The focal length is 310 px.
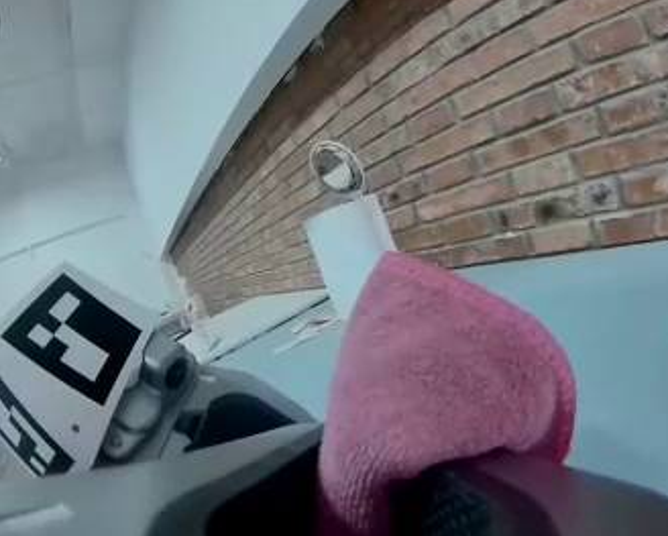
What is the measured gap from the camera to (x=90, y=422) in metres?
0.102

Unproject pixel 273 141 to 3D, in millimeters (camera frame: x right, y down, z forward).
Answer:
(-217, -450, 1054)

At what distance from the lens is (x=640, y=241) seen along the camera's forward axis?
353mm

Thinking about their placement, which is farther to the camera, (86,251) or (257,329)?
(86,251)

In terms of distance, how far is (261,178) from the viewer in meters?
1.208

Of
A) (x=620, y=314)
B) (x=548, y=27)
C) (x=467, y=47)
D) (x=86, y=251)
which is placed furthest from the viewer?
(x=86, y=251)

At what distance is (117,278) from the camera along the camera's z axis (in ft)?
10.731

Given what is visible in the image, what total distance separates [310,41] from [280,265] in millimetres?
873

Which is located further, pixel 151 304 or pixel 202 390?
pixel 151 304

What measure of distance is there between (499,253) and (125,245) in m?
3.979

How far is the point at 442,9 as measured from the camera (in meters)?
0.469

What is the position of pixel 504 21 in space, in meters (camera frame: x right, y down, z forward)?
(0.282, -0.428, 0.401)

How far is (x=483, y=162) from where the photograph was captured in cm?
53.0

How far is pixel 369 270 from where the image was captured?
576 mm

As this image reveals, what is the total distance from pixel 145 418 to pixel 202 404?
1.52 inches

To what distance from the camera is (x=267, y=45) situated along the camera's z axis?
27.04 inches

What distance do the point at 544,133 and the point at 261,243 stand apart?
3.927ft

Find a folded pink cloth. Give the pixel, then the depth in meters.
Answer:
[430,376], 0.082 meters
